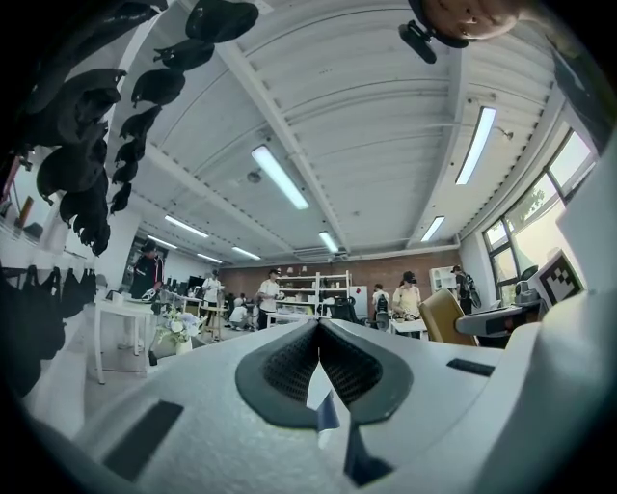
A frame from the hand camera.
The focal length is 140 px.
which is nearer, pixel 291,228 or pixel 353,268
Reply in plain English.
Looks like pixel 291,228.
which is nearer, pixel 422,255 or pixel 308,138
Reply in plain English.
Looks like pixel 308,138.
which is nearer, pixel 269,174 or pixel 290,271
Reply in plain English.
Looks like pixel 269,174.
